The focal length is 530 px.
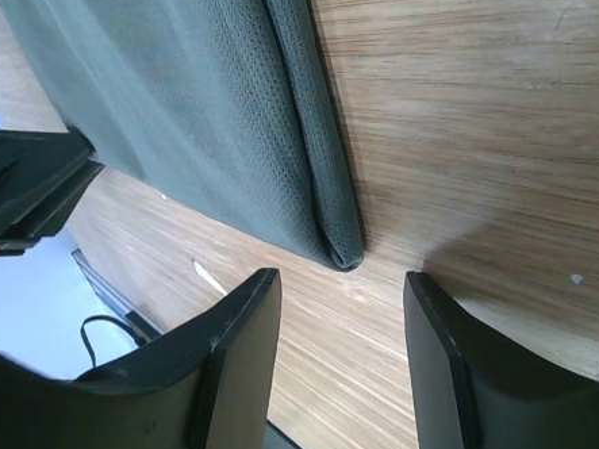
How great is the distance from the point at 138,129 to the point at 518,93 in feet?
0.552

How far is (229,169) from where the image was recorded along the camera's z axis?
169mm

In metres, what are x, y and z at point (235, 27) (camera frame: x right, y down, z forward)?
(-0.015, -0.046, 0.126)

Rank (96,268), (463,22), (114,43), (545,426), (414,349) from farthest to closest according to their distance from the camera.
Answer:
(96,268)
(114,43)
(414,349)
(463,22)
(545,426)

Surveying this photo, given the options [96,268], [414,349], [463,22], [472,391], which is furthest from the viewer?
[96,268]

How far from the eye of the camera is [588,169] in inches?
3.56

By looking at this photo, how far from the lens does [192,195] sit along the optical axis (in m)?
0.218

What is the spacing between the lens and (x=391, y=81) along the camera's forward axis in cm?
11.8

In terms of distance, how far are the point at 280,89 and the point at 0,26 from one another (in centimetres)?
35.1

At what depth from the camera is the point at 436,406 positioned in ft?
0.317

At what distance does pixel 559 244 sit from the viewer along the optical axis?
104 millimetres

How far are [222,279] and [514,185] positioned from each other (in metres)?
0.215

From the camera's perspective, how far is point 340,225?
148 millimetres

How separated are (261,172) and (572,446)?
115 mm

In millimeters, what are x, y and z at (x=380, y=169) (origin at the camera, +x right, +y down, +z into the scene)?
(21, -14, 138)

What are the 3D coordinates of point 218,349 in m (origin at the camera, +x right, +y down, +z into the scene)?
(-0.013, 0.021, 0.090)

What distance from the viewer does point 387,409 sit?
0.216 meters

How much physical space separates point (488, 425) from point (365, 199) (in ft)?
0.311

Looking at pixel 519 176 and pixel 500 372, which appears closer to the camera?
pixel 500 372

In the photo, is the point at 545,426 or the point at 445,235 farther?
the point at 445,235

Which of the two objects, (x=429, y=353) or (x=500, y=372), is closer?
(x=500, y=372)

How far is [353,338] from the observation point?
20.6 cm

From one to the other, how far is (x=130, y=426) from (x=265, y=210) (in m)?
0.113
